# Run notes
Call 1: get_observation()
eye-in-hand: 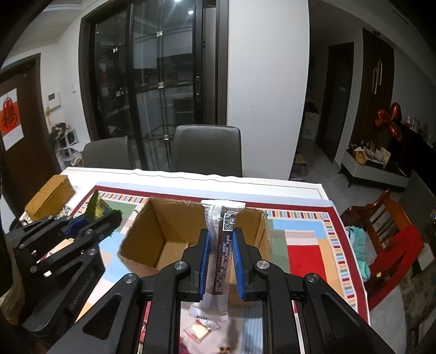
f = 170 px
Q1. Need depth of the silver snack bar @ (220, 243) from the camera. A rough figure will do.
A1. 11 cm.

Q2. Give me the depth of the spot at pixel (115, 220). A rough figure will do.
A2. 14 cm.

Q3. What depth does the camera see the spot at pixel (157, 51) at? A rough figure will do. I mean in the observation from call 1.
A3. 100 cm.

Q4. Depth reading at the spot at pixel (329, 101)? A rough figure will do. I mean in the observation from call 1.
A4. 236 cm.

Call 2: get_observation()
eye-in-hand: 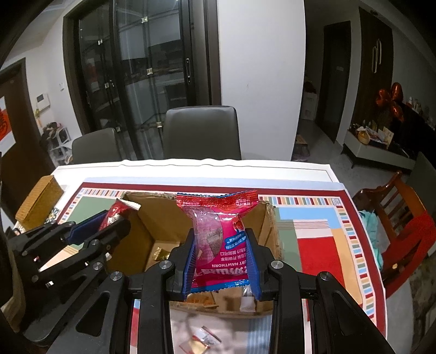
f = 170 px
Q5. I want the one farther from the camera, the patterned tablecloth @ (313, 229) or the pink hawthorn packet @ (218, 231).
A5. The patterned tablecloth.

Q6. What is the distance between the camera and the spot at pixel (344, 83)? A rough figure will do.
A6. 161 cm.

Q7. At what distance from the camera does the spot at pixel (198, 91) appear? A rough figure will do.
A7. 115 cm.

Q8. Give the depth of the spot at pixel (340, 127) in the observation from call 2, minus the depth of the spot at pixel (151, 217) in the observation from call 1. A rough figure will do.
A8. 161 cm.

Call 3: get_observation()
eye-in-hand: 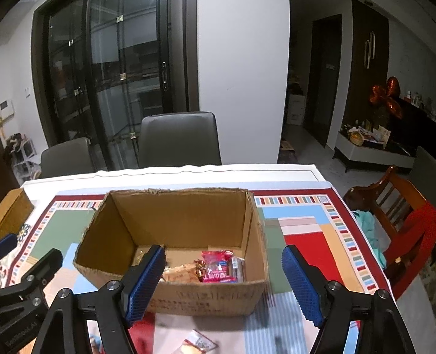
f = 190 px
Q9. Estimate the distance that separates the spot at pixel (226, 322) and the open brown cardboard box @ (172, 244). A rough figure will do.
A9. 18 cm.

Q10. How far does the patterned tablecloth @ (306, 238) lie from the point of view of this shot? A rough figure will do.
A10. 36 cm.

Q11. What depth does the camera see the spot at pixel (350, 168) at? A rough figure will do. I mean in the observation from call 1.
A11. 172 cm.

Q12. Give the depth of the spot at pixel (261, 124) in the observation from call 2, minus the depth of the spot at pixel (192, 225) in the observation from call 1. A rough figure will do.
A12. 84 cm.

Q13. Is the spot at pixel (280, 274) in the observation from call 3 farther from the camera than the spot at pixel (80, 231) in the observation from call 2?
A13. Yes.

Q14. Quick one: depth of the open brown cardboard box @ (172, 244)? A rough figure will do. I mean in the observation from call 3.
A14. 34 cm.

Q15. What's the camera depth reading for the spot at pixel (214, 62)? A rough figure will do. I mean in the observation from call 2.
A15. 91 cm.

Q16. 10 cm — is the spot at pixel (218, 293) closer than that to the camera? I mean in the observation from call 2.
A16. No.

